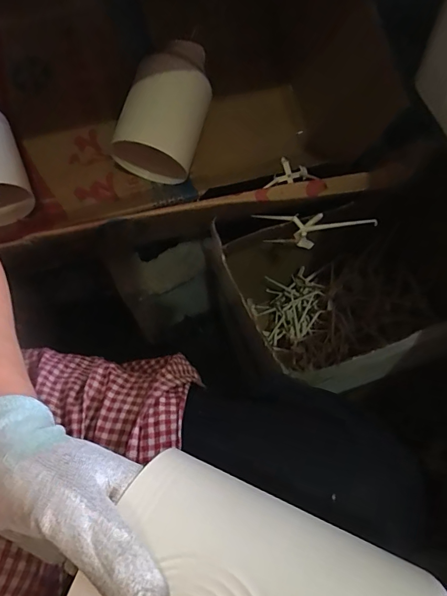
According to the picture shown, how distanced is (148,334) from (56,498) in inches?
24.08

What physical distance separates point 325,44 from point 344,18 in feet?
0.309

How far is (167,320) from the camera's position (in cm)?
91.7

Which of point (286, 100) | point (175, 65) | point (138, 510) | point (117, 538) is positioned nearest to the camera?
point (117, 538)

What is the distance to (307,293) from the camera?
801mm

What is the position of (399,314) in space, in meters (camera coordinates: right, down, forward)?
(0.326, 0.031, 0.780)

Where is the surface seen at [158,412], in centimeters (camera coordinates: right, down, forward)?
(-5.4, 9.4, 34.7)

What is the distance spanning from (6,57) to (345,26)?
2.052 ft

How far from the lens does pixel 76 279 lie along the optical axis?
2.976ft

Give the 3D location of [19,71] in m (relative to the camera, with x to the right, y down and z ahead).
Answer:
(-0.392, -0.434, 0.808)

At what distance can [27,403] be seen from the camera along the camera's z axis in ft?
0.821

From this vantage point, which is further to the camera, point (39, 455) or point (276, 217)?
point (276, 217)

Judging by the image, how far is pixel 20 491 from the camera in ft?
0.664

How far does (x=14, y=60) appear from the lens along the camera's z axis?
31.89 inches

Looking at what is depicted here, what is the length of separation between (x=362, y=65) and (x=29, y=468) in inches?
31.62

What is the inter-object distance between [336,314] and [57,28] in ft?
2.478

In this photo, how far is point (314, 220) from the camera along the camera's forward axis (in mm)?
592

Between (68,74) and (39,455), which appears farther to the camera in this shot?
(68,74)

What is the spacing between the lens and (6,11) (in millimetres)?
787

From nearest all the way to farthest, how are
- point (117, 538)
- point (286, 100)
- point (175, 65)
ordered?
point (117, 538), point (175, 65), point (286, 100)

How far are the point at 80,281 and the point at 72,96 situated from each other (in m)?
0.366

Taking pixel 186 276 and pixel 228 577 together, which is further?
pixel 186 276

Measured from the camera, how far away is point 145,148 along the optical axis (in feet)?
2.202
